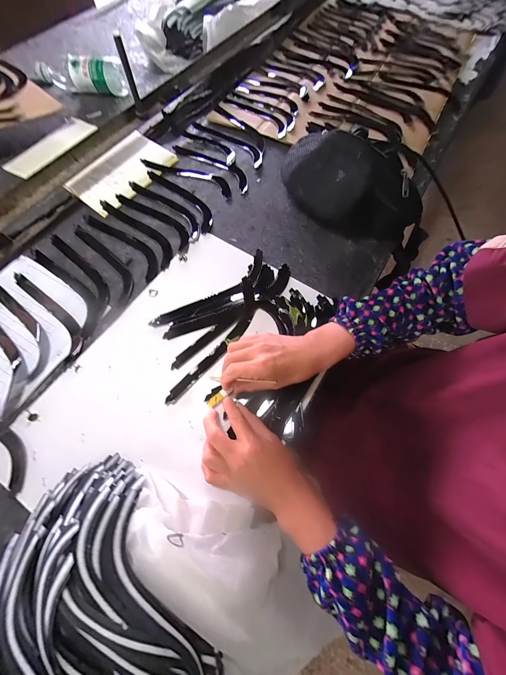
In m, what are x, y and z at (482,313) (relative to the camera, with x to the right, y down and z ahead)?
(0.260, -0.027, 0.288)

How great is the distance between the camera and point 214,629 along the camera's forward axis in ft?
0.827

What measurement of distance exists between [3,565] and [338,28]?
4.830 ft

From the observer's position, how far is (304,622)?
0.279 meters

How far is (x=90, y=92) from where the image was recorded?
67.7 cm

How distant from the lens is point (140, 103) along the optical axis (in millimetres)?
541

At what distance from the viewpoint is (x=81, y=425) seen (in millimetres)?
345

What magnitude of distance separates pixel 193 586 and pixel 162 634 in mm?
50

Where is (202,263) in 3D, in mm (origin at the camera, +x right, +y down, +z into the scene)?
(-89, -131, 448)

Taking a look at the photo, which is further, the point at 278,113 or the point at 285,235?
the point at 278,113

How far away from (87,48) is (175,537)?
4.249 feet

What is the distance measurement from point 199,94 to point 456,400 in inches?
35.19

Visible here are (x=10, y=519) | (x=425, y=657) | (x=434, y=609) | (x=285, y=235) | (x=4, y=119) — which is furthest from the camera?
(x=4, y=119)

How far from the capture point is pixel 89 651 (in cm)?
23.1

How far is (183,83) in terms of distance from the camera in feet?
2.002

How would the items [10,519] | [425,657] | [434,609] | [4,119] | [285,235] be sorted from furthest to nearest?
[4,119] > [285,235] > [10,519] > [434,609] > [425,657]

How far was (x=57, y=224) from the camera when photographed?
490 mm

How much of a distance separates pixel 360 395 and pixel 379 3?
134.8 cm

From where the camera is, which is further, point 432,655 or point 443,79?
point 443,79

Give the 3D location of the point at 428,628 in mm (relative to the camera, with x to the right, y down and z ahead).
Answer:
(157, 260, 227)

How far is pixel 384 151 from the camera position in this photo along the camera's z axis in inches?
15.94

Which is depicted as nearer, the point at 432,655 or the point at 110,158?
the point at 432,655

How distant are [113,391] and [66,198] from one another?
0.439 m
